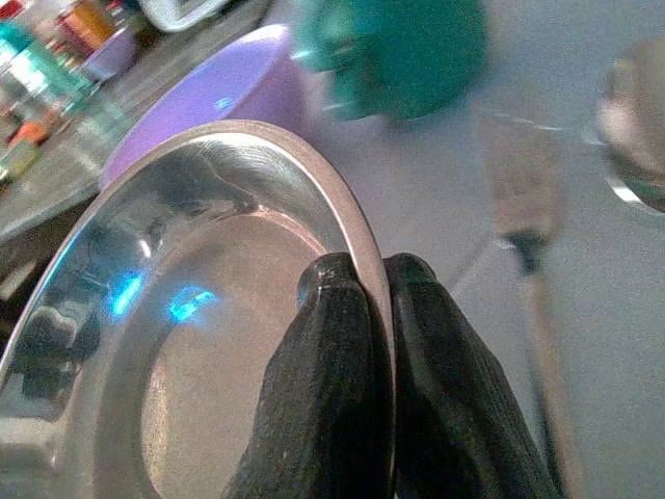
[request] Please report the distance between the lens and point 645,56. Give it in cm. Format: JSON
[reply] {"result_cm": 15.1}
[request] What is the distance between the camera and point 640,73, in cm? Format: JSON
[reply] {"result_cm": 14.7}
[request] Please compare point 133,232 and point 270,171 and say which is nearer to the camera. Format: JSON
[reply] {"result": "point 270,171"}
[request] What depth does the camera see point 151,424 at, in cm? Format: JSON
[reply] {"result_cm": 15.4}
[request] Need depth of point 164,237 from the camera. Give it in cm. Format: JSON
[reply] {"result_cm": 16.8}
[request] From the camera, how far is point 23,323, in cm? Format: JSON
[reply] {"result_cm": 15.4}
